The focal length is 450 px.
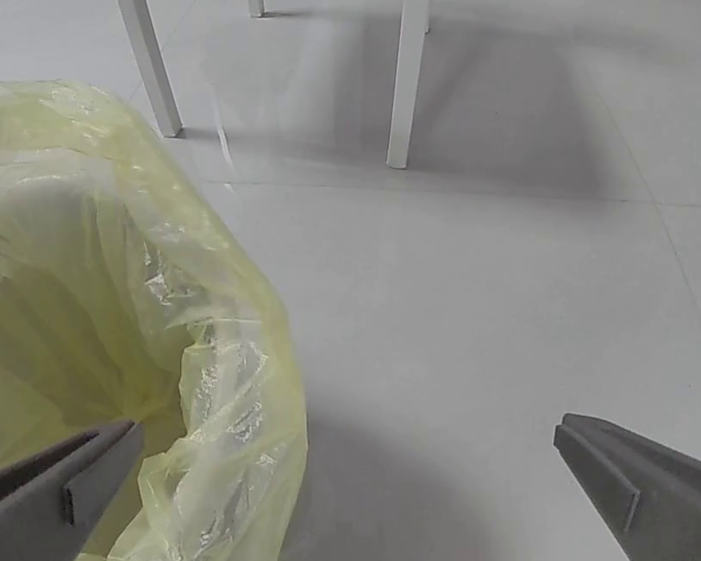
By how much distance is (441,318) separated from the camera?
46.3 centimetres

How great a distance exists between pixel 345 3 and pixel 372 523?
891 mm

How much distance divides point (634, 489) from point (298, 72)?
0.73 metres

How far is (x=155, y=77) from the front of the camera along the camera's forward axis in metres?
0.51

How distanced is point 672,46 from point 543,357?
863mm

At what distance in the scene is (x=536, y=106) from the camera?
64.2cm

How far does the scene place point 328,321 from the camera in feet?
1.51

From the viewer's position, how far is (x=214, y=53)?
713 millimetres

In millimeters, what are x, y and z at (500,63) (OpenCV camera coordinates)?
(269, -374, 703)

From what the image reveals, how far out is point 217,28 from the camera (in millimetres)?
758

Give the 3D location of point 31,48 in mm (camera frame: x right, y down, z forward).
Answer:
(-696, -473, 745)

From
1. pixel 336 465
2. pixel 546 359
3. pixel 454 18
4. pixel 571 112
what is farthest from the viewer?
pixel 454 18

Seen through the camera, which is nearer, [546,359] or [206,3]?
[546,359]

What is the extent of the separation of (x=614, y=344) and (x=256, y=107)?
1.883 ft

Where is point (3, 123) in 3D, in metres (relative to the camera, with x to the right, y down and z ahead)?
(-0.184, -0.075, 0.187)

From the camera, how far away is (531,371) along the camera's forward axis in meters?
0.43

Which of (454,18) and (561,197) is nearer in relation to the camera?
(561,197)

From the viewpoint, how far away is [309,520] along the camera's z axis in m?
0.37

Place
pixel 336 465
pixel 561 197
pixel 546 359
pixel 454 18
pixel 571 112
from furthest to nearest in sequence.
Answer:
1. pixel 454 18
2. pixel 571 112
3. pixel 561 197
4. pixel 546 359
5. pixel 336 465

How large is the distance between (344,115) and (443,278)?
0.30 meters

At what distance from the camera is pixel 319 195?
545 millimetres

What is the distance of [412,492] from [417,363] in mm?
120
